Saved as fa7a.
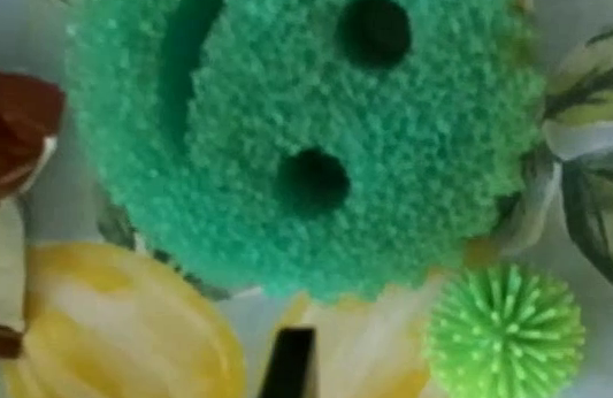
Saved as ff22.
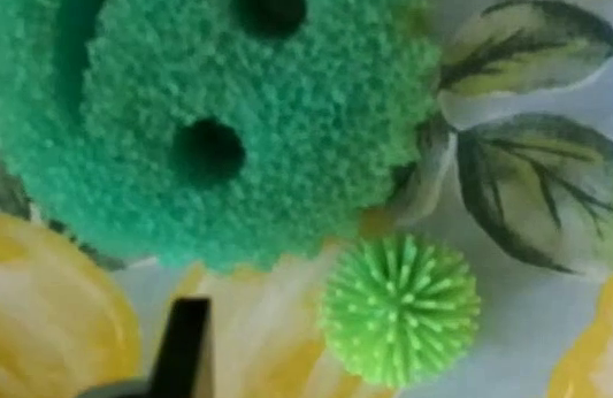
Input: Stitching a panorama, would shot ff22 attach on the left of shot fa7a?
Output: No.
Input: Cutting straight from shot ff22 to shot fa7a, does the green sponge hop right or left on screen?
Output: Right.
